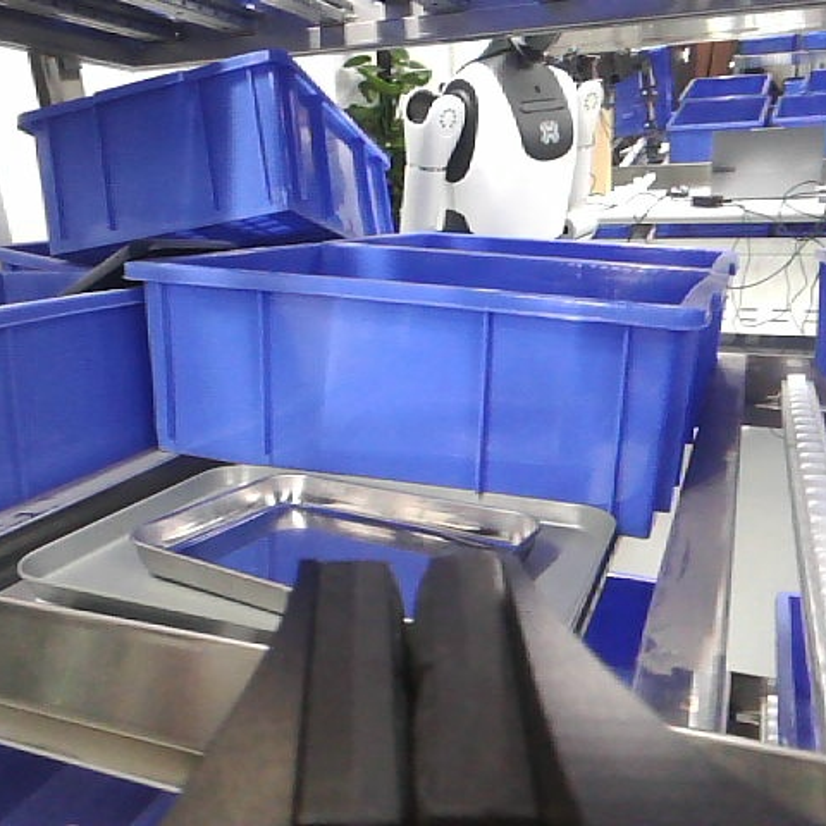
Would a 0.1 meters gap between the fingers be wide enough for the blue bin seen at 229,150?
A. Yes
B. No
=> B.
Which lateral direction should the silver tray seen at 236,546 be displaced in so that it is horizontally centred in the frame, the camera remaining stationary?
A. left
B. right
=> B.
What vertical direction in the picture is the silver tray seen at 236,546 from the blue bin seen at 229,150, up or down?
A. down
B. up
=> A.
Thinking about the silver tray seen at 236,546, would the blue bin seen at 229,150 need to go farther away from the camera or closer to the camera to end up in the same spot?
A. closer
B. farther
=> A.
